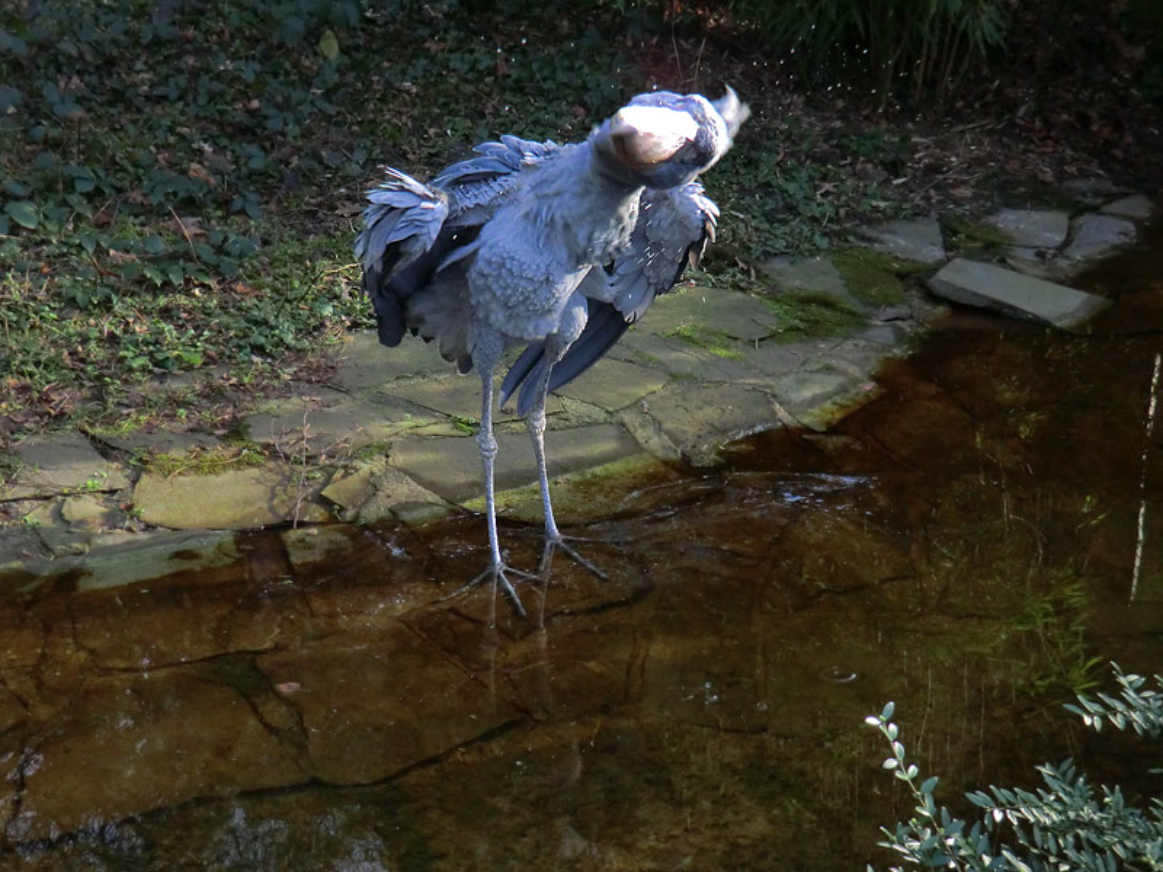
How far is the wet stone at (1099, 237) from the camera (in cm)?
606.8
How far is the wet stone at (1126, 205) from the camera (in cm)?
643.0
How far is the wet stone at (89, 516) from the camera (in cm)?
360.4
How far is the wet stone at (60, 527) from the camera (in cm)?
352.0
